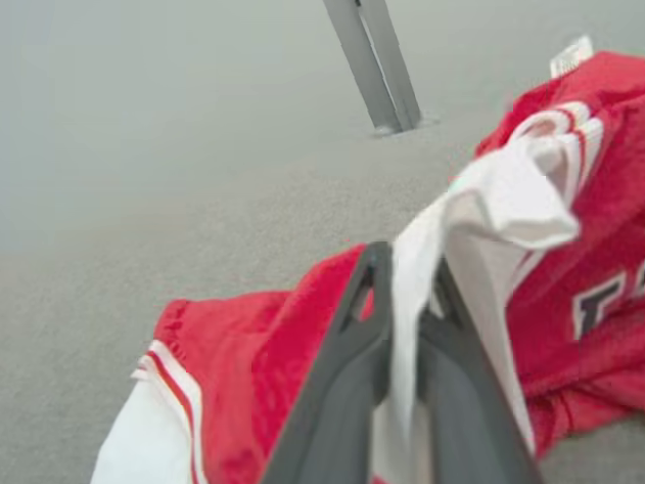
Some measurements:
the spot at (x=301, y=293) distance from viewpoint: 210 millimeters.
camera-nearest of the spot at (x=4, y=2) and the spot at (x=597, y=10): The spot at (x=597, y=10).
the spot at (x=87, y=183) vs the spot at (x=435, y=11) farther: The spot at (x=87, y=183).
the spot at (x=187, y=280)–the spot at (x=4, y=2) distance: 676 millimeters.
the spot at (x=501, y=4) z-depth: 592 millimeters.
the spot at (x=187, y=280) z-depth: 339 millimeters.
d(the spot at (x=435, y=11), the spot at (x=301, y=293)): 536 millimeters.
